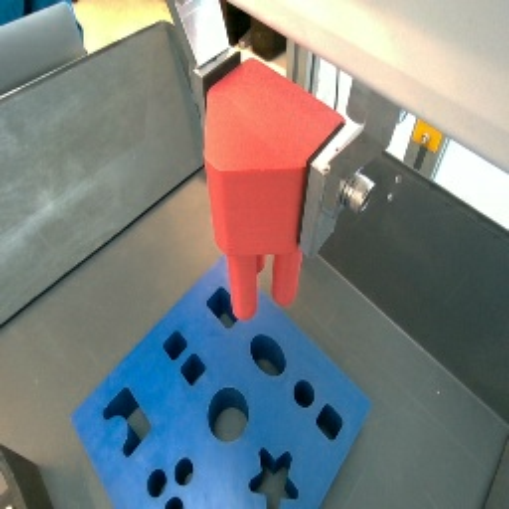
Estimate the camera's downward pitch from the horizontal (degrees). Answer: 51°
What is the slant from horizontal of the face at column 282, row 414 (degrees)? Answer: 1°
